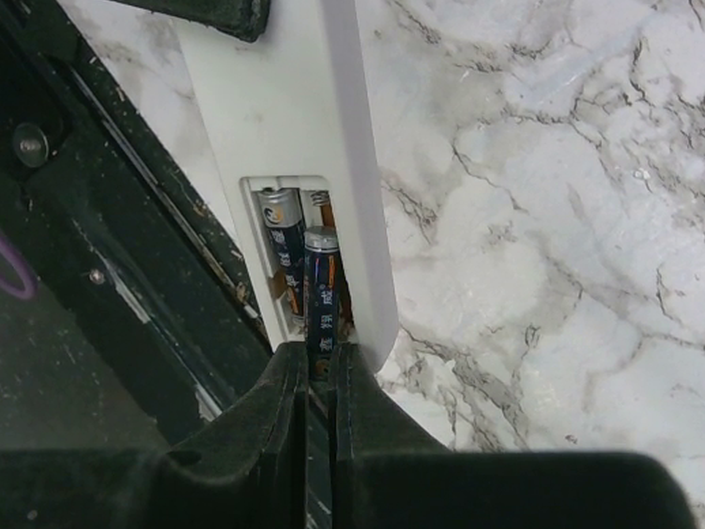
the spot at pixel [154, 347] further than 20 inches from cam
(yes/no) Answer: no
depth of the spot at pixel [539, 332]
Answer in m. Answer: 0.304
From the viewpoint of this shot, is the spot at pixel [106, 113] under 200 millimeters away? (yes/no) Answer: no
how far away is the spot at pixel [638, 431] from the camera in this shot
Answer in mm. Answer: 301
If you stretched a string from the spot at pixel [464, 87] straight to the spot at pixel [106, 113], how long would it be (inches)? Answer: 9.3
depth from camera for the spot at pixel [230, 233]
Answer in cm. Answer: 34.3
